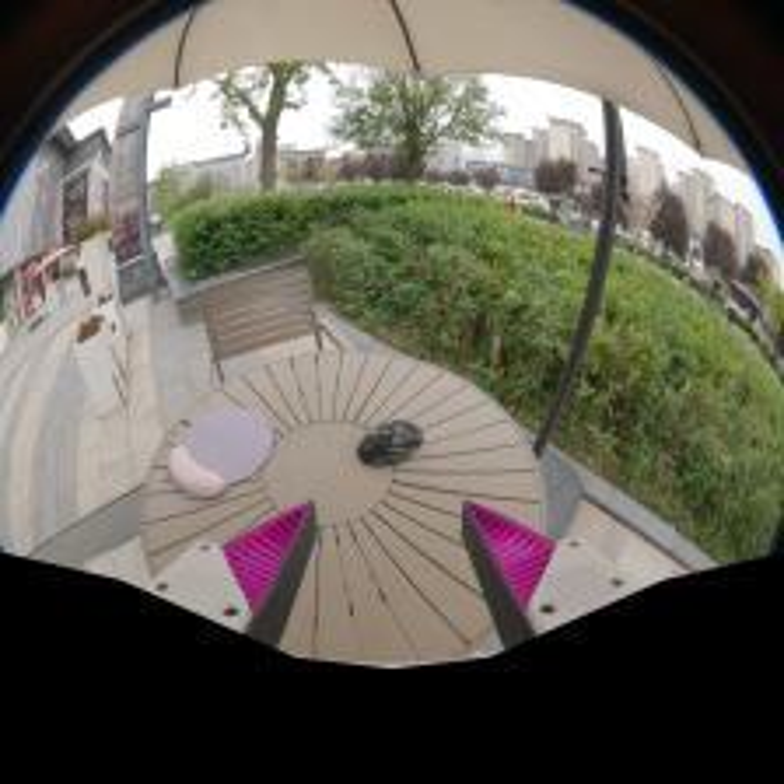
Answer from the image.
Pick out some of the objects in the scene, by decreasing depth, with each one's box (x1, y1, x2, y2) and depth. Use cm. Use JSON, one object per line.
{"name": "green hedge", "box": [168, 186, 504, 276], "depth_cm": 261.4}
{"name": "brown wooden chair", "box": [200, 256, 350, 382], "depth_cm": 118.4}
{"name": "purple mouse pad", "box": [168, 410, 273, 497], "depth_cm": 55.5}

